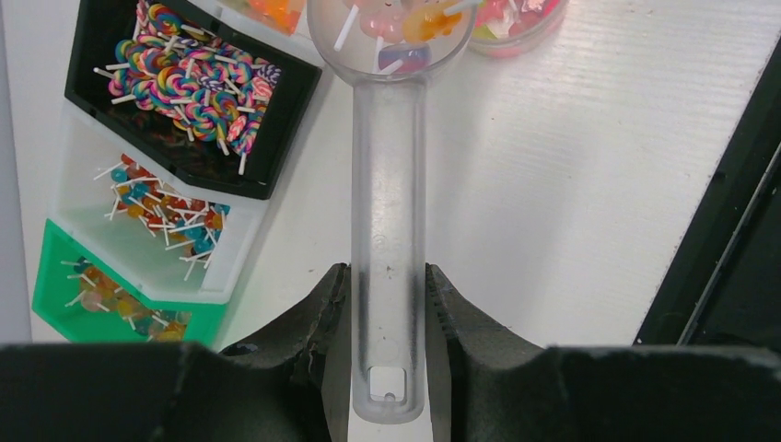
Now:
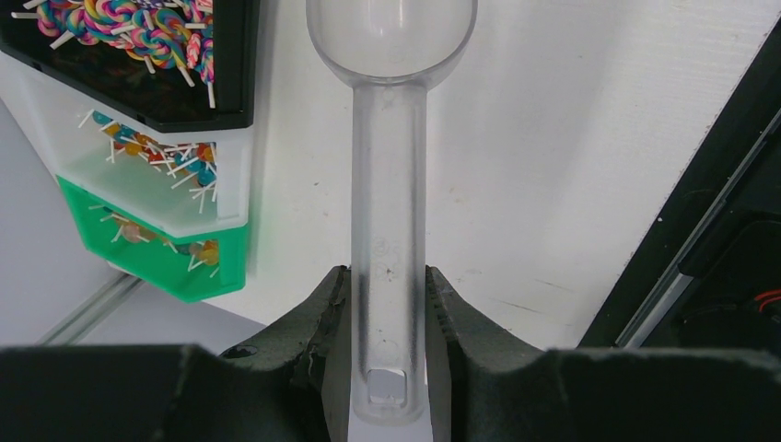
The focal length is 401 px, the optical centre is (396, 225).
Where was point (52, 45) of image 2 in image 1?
[113, 100]
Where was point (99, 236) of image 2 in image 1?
[54, 296]
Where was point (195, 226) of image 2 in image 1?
[175, 292]
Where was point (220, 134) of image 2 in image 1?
[238, 200]
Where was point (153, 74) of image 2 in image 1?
[191, 141]
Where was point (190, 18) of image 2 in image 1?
[242, 104]
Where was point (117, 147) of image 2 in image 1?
[120, 207]
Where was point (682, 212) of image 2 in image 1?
[661, 331]
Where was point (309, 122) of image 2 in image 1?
[321, 208]
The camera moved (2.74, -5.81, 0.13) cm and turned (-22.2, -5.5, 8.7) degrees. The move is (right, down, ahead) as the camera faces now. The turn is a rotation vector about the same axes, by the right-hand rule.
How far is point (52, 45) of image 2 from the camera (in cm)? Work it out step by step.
Match in image 1: (113, 100)
Lens distortion: small
With the camera's turn undone = (113, 100) rotated by (22.2, 5.5, -8.7) degrees = (90, -34)
Parallax in y = -34 − 45 = -79 px
Pixels from centre = -34 − 225 = -259 px
Depth = (focal length × move down − pixels from centre × move ahead) / parallax = (401 × (-5.81) − (-259) × 0.13) / (-79) = (-2329.81 − (-33.67)) / (-79) = -2296.14 / (-79) = 29.1 cm
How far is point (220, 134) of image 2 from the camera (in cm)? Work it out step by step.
Match in image 1: (238, 200)
Lens distortion: small
With the camera's turn undone = (238, 200) rotated by (22.2, 5.5, -8.7) degrees = (255, 60)
Parallax in y = 60 − 134 = -74 px
Pixels from centre = 60 − 225 = -165 px
Depth = (focal length × move down − pixels from centre × move ahead) / parallax = (401 × (-5.81) − (-165) × 0.13) / (-74) = (-2329.81 − (-21.45)) / (-74) = -2308.36 / (-74) = 31.2 cm
